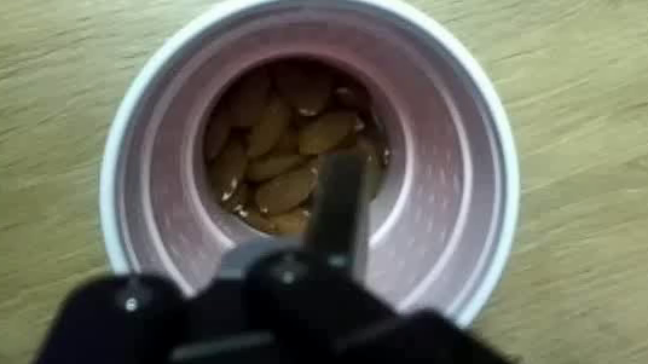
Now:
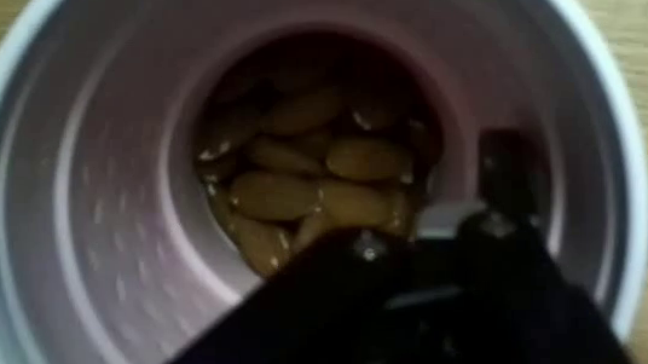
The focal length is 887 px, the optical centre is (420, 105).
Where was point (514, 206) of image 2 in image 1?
on the gripper
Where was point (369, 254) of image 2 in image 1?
on the gripper
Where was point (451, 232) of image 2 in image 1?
on the gripper
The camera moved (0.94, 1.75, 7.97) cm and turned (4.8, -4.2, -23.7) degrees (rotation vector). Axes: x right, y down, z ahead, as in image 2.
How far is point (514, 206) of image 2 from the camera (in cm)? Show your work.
Same point in image 1: it moves with the camera, so can't triangulate
Depth ≈ 13.6 cm
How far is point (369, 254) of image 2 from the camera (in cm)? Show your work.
Same point in image 1: it moves with the camera, so can't triangulate
Depth ≈ 11.9 cm
